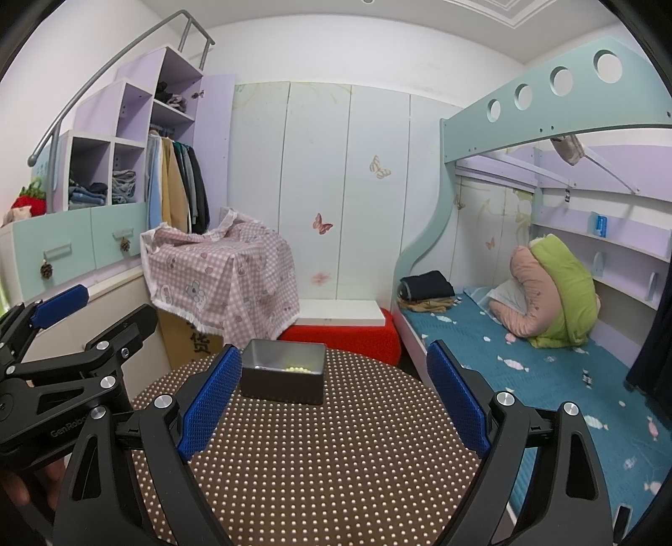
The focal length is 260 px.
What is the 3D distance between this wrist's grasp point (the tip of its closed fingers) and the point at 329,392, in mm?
342

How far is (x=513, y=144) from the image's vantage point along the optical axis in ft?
2.515

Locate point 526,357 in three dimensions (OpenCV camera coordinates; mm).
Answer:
(949, 379, 945)

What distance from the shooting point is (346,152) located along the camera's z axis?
1497mm

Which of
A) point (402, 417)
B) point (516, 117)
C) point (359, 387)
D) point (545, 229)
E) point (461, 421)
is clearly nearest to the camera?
point (461, 421)

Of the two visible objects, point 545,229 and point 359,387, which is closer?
point 359,387

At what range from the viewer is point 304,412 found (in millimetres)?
379

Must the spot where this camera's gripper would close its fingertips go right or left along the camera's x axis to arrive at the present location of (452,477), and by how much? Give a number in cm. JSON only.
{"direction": "right", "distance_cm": 16.1}

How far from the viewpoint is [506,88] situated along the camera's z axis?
0.685 m

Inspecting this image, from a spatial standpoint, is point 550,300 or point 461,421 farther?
point 550,300

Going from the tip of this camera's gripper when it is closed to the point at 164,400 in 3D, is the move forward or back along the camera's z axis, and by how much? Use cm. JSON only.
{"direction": "back", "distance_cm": 6.2}

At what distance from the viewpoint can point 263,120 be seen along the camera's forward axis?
1.413 meters

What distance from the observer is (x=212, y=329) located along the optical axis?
915mm

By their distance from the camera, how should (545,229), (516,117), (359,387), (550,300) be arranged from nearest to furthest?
(359,387) < (516,117) < (550,300) < (545,229)

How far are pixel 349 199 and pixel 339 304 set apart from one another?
0.678m

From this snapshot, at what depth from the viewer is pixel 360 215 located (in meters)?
1.615

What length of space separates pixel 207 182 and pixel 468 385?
67.48 inches

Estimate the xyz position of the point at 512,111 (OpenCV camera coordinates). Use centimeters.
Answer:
(75.4, -69.2, 70.1)

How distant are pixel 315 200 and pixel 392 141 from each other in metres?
0.645

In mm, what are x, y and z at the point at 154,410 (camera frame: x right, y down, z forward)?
(-57, 43, 62)

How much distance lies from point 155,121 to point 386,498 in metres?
1.821

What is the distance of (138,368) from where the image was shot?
2.756 ft

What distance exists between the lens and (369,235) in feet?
5.432

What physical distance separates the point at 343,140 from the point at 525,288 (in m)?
1.418

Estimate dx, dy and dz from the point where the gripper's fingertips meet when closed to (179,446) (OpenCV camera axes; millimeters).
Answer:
(-45, 12, -75)

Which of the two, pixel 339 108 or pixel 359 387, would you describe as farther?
pixel 339 108

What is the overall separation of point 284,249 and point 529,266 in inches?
56.72
